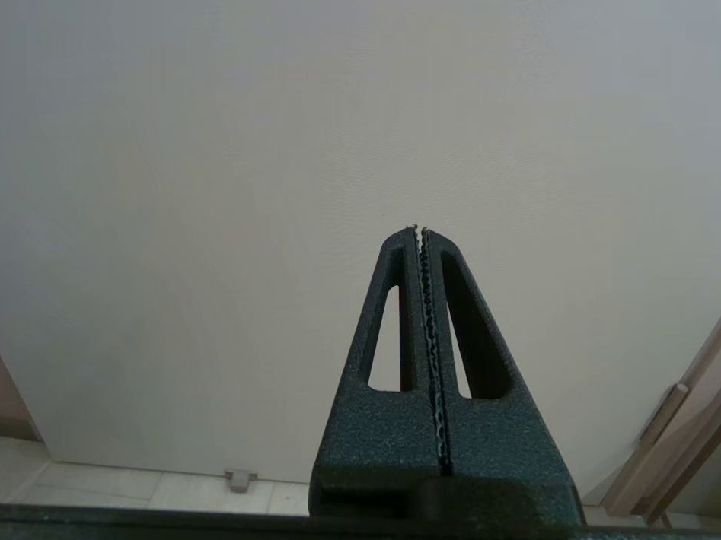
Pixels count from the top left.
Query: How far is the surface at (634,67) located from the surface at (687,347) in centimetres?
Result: About 35.3 cm
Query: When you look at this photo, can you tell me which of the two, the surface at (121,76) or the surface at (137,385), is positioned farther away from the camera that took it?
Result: The surface at (137,385)
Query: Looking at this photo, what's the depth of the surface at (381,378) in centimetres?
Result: About 64.0 cm
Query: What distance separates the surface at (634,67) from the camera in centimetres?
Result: About 39.3 cm
